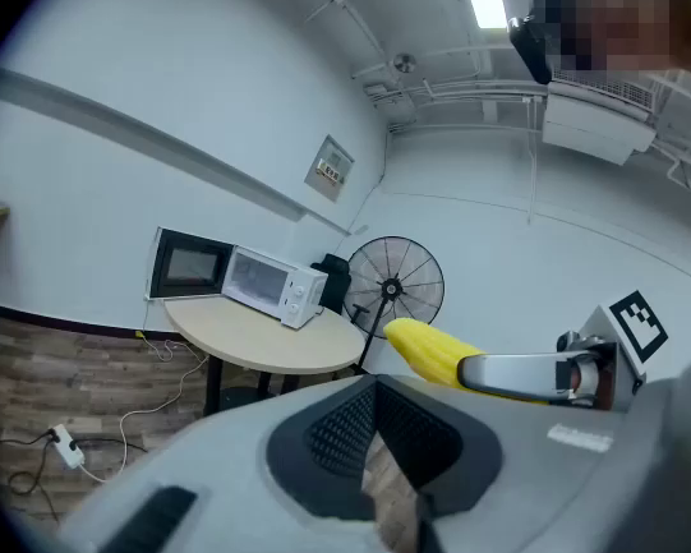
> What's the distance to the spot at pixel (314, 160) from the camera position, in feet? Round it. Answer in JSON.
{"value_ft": 6}
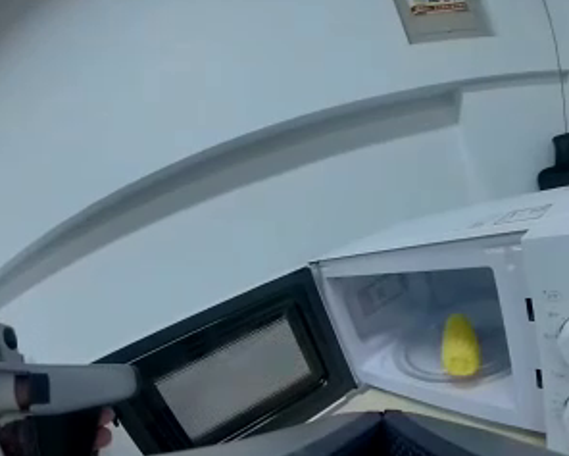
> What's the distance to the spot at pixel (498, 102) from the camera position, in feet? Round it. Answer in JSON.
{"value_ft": 3}
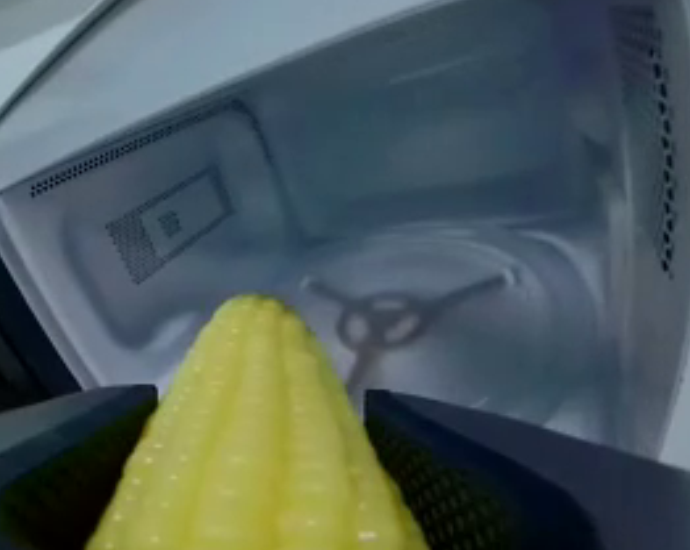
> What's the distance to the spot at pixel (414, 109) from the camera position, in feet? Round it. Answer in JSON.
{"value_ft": 1}
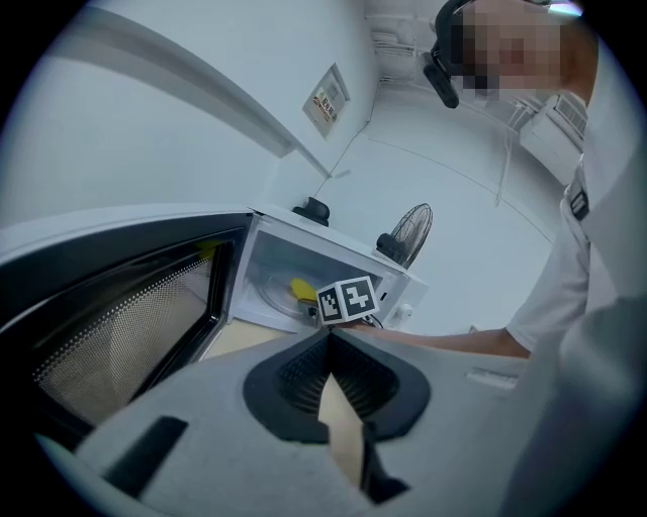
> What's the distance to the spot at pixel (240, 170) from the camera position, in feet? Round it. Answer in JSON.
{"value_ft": 3}
